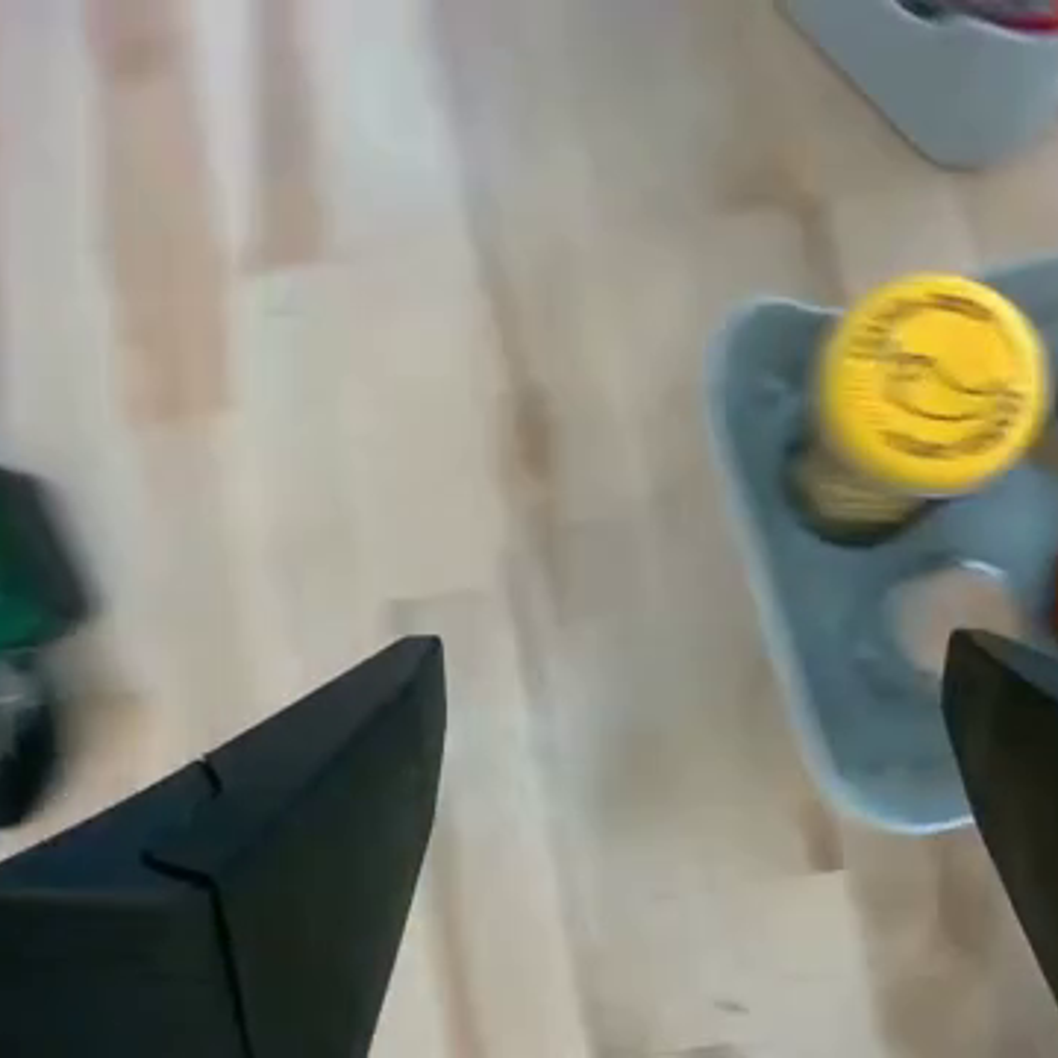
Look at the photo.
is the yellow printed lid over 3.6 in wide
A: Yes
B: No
B

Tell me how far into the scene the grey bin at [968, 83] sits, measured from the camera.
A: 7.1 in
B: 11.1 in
B

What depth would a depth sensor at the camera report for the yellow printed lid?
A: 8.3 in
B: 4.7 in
A

